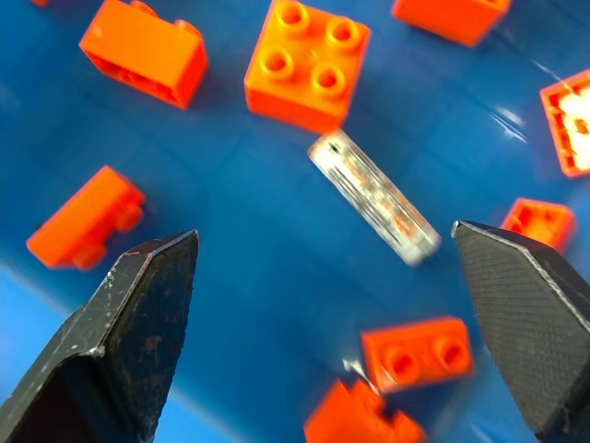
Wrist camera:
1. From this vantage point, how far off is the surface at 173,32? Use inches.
That's 4.5 inches.
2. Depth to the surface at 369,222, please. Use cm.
About 12.5 centimetres.
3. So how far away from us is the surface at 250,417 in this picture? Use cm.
The depth is 10.8 centimetres.
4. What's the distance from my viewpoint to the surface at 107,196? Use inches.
It's roughly 4.2 inches from the lens.
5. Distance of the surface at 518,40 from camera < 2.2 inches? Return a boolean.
false
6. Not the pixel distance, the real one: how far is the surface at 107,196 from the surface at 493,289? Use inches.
~4.2 inches
